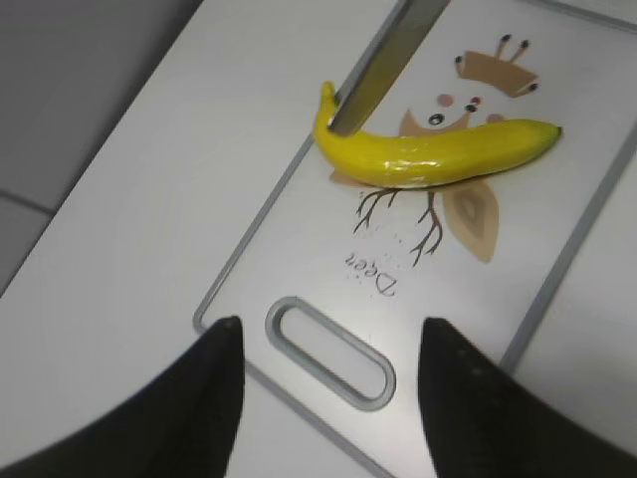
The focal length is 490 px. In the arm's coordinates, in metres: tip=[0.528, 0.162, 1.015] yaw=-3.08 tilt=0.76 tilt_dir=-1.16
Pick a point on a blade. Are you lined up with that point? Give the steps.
Blade: at (412, 19)
Going straight down, the gripper lands at: (432, 385)
Gap right in the image ~ 0.003 m
Gap up in the image ~ 0.297 m
Image right, in the arm's axes = (cos(yaw), sin(yaw)) = (cos(-3.08), sin(-3.08)) = (-0.998, -0.062)
Image up, in the arm's axes = (-sin(yaw), cos(yaw)) = (0.062, -0.998)
Move = gap right * image right + gap up * image up = 0.003 * (-0.998, -0.062) + 0.297 * (0.062, -0.998) = (0.015, -0.297) m
New position = tip + move = (0.528, 0.162) + (0.015, -0.297) = (0.543, -0.135) m
Length of the move = sqrt(0.015**2 + (-0.297)**2) = 0.297 m
Lined up (within 0.02 m)? 0.297 >= 0.02, so no
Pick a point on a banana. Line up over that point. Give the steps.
Banana: at (399, 161)
Going straight down, the gripper lands at: (432, 385)
Gap right in the image ~ -0.009 m
Gap up in the image ~ 0.148 m
Image right, in the arm's axes = (cos(yaw), sin(yaw)) = (cos(-3.08), sin(-3.08)) = (-0.998, -0.062)
Image up, in the arm's axes = (-sin(yaw), cos(yaw)) = (0.062, -0.998)
Move = gap right * image right + gap up * image up = -0.009 * (-0.998, -0.062) + 0.148 * (0.062, -0.998) = (0.018, -0.147) m
New position = tip + move = (0.528, 0.162) + (0.018, -0.147) = (0.546, 0.015) m
Length of the move = sqrt(0.018**2 + (-0.147)**2) = 0.148 m
Lined up to begin with (within 0.02 m)? 0.148 >= 0.02, so no
